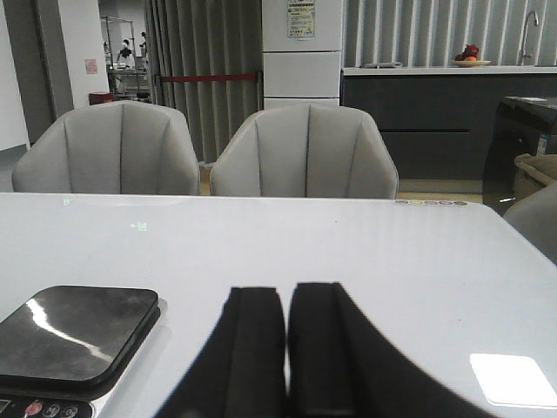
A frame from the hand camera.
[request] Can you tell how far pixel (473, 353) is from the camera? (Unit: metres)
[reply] Close to 0.429 metres.
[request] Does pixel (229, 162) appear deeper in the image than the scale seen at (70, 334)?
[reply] yes
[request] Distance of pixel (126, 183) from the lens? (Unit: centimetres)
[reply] It's roughly 123.6 centimetres from the lens.
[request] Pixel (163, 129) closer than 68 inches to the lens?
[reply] yes
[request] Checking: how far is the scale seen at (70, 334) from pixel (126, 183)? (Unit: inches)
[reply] Close to 34.9 inches.
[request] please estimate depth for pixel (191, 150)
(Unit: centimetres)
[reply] I'd estimate 112.9 centimetres.
